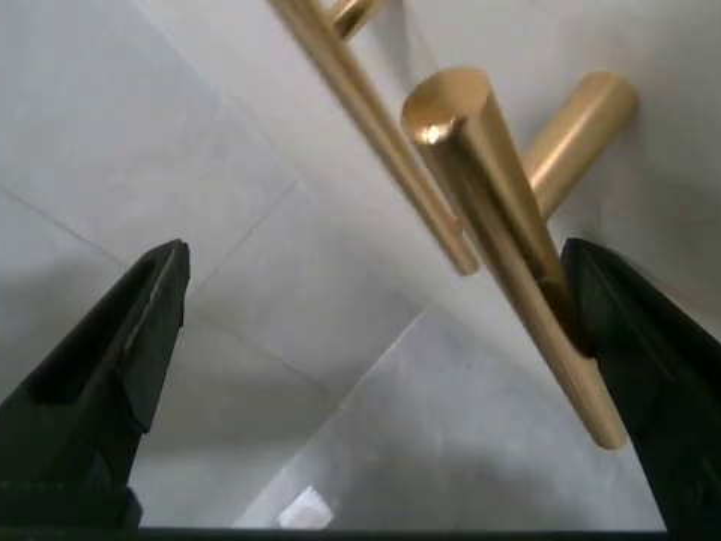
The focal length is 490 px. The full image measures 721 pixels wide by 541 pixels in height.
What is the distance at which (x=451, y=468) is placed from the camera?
2.421ft

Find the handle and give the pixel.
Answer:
(500,211)

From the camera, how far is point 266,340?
68.9 cm

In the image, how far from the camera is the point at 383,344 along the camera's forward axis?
0.818 meters

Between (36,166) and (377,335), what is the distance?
1.730 ft

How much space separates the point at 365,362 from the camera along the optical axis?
819mm

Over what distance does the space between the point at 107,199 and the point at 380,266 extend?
372mm

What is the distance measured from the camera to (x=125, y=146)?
45.0cm

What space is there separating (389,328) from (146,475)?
43.5 centimetres

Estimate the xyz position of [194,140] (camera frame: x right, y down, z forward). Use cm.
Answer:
(-16.4, -12.9, 47.9)

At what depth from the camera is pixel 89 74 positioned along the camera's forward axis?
408mm

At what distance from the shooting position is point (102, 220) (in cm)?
47.9

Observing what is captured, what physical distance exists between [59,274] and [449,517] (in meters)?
0.608

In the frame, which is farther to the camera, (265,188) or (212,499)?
(212,499)

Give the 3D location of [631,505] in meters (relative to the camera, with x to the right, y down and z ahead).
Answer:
(0.320, 0.278, 0.589)

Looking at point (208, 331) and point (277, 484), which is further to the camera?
point (277, 484)

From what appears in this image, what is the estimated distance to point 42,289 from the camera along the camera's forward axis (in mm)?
499
